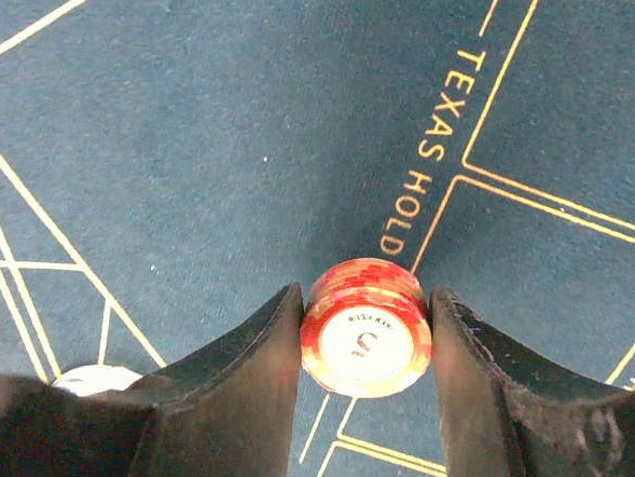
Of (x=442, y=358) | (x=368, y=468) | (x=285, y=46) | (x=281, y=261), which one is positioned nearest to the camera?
(x=442, y=358)

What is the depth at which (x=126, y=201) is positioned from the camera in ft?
0.547

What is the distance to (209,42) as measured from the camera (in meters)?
0.140

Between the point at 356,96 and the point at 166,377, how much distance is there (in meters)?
0.095

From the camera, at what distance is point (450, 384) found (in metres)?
0.105

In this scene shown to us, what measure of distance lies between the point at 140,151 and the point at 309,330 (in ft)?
0.267

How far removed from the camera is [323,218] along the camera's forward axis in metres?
0.157

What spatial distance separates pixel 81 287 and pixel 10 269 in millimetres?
27

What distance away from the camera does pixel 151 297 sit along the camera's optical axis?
18.2cm

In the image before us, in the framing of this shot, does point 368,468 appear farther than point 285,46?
Yes

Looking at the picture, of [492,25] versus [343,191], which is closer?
[492,25]

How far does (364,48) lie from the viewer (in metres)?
0.133

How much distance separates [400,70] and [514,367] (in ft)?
0.300

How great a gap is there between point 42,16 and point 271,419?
0.133m

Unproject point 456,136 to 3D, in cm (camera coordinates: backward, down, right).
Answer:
(-13.9, -3.1, 4.3)

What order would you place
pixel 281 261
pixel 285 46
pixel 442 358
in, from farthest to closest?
pixel 281 261
pixel 285 46
pixel 442 358

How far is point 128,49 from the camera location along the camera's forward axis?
0.145m

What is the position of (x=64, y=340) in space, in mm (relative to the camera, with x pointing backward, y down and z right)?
(-197, 41, -101)

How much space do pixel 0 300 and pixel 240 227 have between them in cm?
10.5

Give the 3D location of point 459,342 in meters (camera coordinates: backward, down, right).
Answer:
(-0.093, 0.021, 0.029)

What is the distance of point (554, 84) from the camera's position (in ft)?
0.420

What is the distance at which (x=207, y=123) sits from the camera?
150 millimetres
